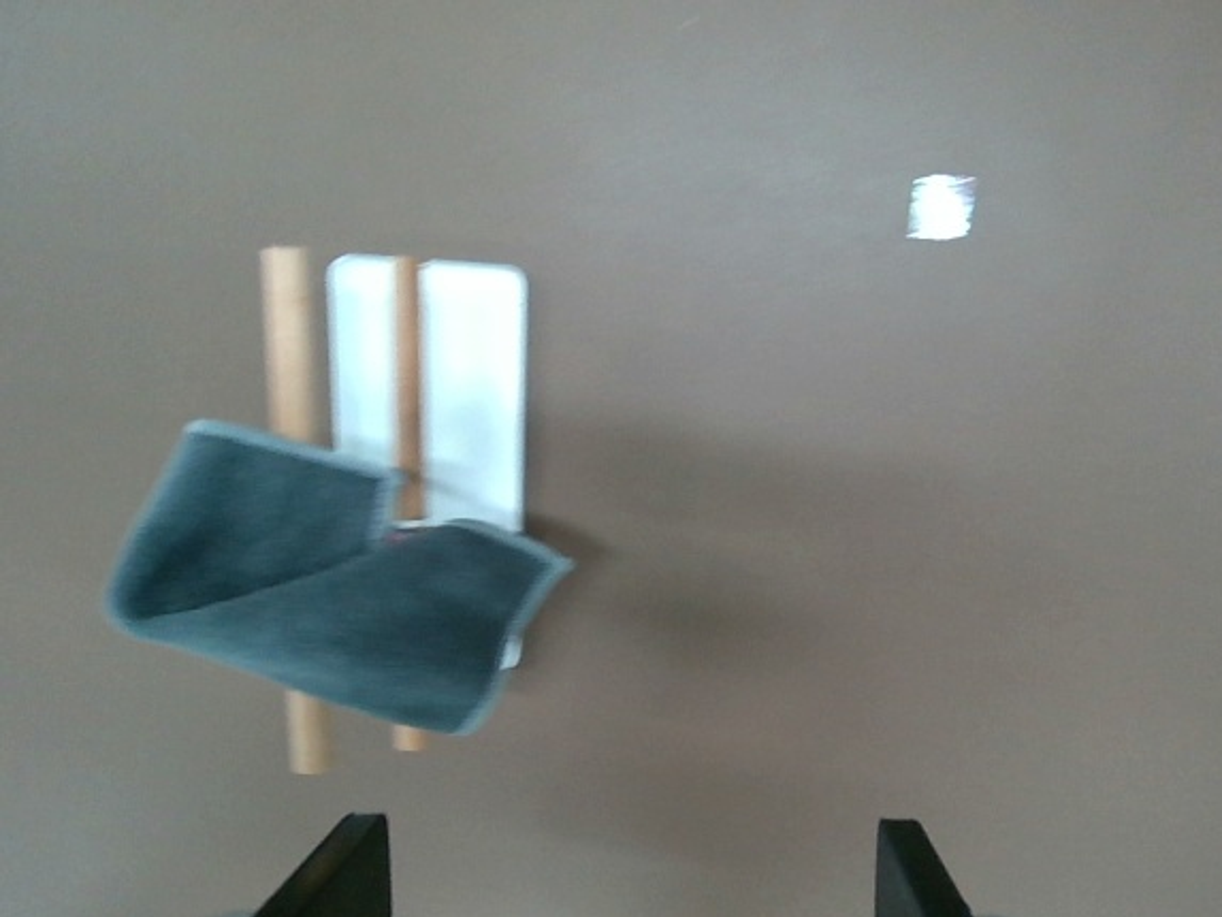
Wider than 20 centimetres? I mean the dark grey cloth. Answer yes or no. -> no
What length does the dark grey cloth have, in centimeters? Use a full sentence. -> Measured end to end, the dark grey cloth is approximately 16.2 centimetres.
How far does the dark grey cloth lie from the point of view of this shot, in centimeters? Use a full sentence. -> Measured from the camera, the dark grey cloth is 34.3 centimetres away.
